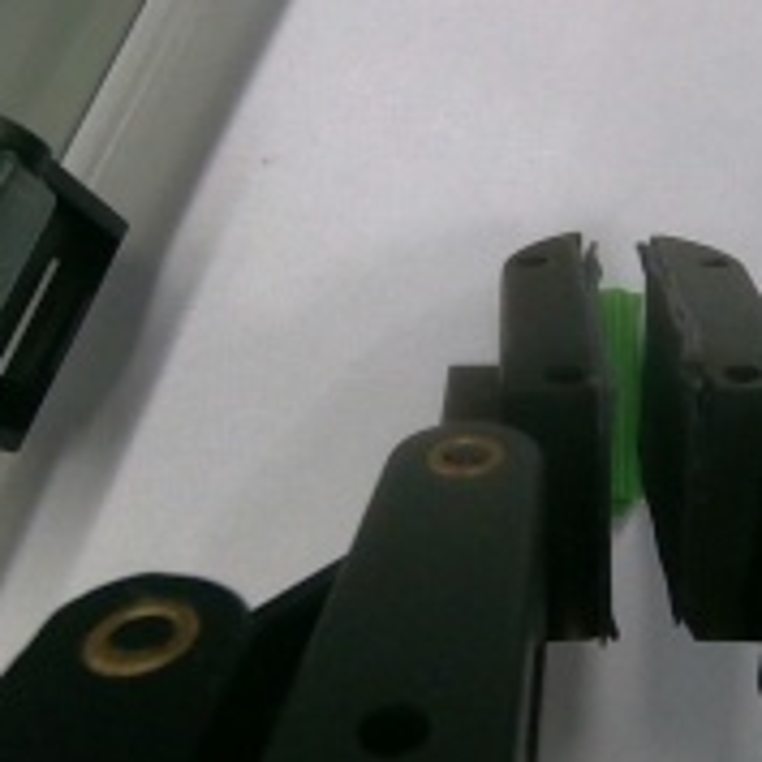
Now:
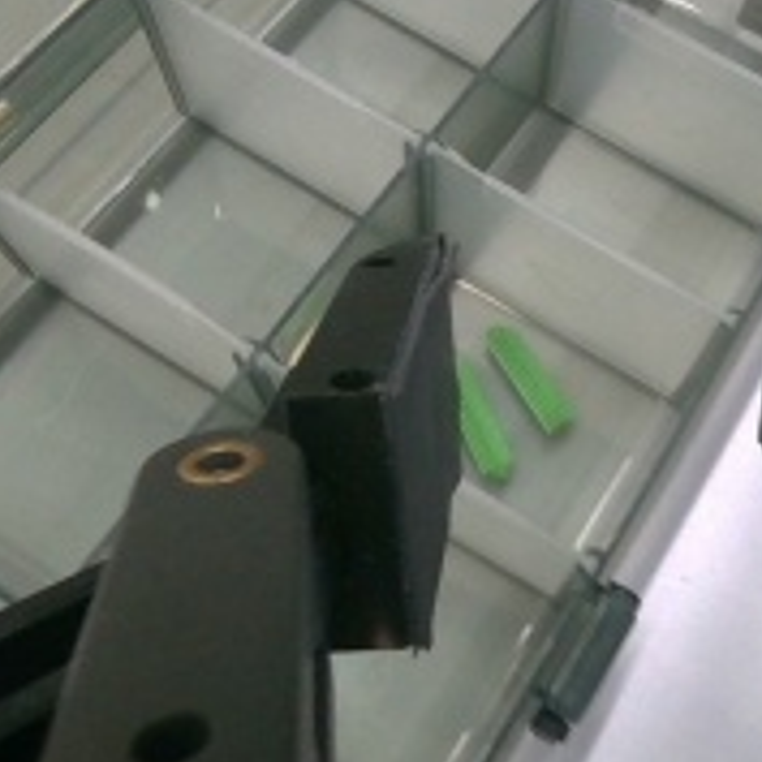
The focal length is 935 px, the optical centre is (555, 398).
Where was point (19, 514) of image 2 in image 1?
out of view
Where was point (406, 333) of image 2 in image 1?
on the gripper
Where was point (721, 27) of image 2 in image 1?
out of view
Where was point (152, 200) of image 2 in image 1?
out of view
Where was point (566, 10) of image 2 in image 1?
out of view
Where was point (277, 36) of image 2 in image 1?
out of view
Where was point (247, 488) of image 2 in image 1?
on the gripper
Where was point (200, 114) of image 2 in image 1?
out of view
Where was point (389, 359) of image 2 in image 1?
on the gripper
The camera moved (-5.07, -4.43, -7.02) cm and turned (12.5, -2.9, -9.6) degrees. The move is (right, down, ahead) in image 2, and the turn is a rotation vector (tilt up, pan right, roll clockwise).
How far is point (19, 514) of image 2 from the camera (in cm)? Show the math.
Match in image 1: out of view, so can't triangulate
Depth: about 17.3 cm
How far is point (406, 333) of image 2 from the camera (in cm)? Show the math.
Match in image 1: it moves with the camera, so can't triangulate
Depth: about 9.1 cm
